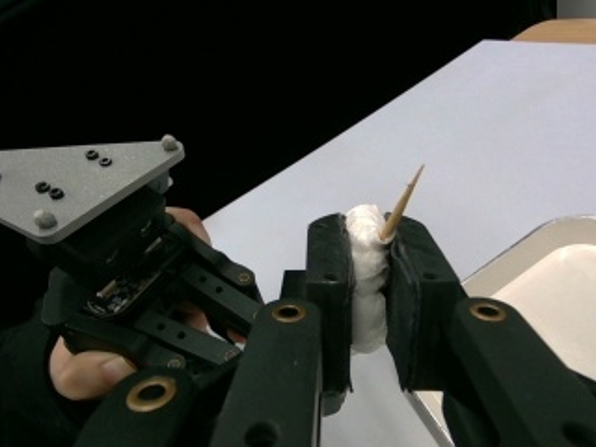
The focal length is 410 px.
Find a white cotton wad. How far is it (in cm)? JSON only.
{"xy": [365, 270], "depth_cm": 9.7}
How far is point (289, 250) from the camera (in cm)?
39.0
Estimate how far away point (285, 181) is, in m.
0.510
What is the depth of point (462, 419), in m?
0.067
